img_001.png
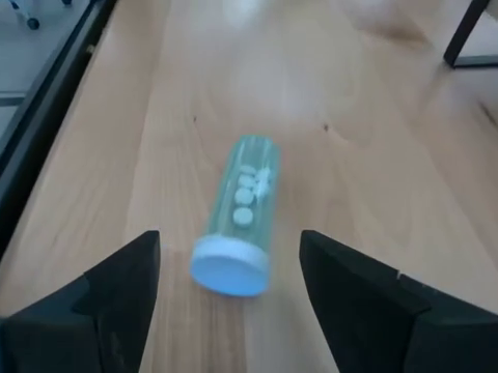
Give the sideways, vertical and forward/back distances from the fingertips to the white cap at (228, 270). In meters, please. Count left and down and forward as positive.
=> 0.003, 0.009, -0.001
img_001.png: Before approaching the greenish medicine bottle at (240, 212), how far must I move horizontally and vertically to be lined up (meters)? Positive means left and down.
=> -0.001, -0.005
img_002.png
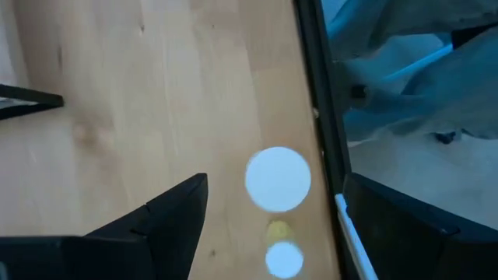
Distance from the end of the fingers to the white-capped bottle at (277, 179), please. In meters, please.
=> 0.067
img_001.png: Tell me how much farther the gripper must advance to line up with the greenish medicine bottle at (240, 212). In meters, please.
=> 0.015
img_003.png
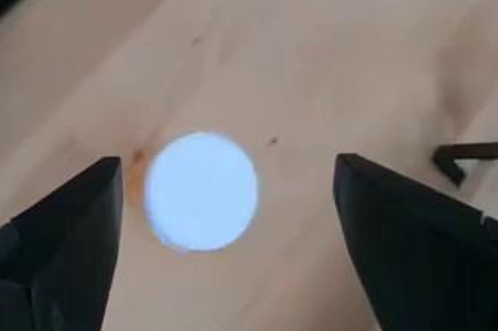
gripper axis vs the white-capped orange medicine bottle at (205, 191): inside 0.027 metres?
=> Nope.
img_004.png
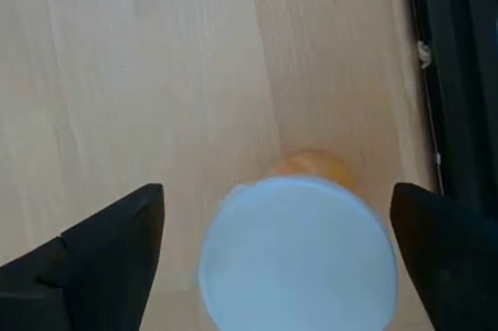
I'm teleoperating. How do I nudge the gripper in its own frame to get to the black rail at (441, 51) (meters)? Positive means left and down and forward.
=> -0.060, -0.033, 0.048
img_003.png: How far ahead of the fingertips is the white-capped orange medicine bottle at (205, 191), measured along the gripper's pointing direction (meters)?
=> 0.071
